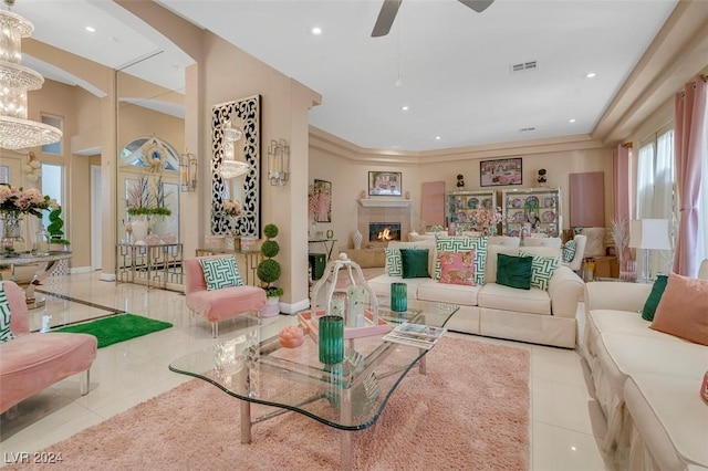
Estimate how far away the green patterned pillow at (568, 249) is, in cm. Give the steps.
Edge pixels: (569, 239), (569, 262)
Actual size ≈ 38.8 cm
Size in pixels = 262 − 239 = 23 px
Focal length ≈ 320 px
Depth = focal length × actual size / size in pixels = 320 × 38.8 / 23 = 539.8 cm
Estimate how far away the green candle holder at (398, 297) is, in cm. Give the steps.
Edge pixels: (399, 282), (399, 312)
Actual size ≈ 24.1 cm
Size in pixels = 312 − 282 = 30 px
Depth = focal length × actual size / size in pixels = 320 × 24.1 / 30 = 257.1 cm
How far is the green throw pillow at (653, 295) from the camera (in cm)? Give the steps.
Edge pixels: (663, 274), (645, 320)
Actual size ≈ 34.4 cm
Size in pixels = √((663 − 645)² + (320 − 274)²) = 49 px
Depth = focal length × actual size / size in pixels = 320 × 34.4 / 49 = 224.7 cm
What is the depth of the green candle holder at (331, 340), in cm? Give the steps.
Edge pixels: (331, 314), (331, 366)
Actual size ≈ 26.0 cm
Size in pixels = 366 − 314 = 52 px
Depth = focal length × actual size / size in pixels = 320 × 26.0 / 52 = 160.0 cm
